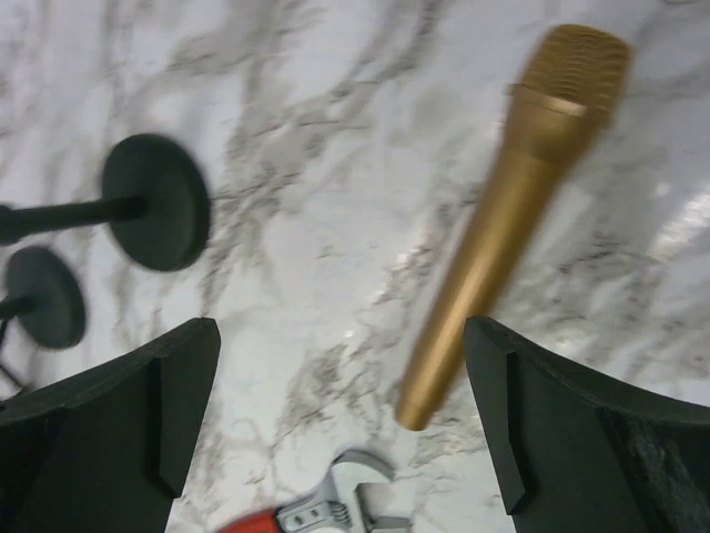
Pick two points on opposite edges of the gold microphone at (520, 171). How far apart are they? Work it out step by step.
Real size ≈ 18.7 cm
Opposite edges: (413, 352), (603, 32)
Size in pixels = √((603 - 413)² + (352 - 32)²) = 372 px
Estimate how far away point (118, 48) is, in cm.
33.0
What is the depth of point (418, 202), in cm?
26.4
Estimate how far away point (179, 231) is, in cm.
33.0
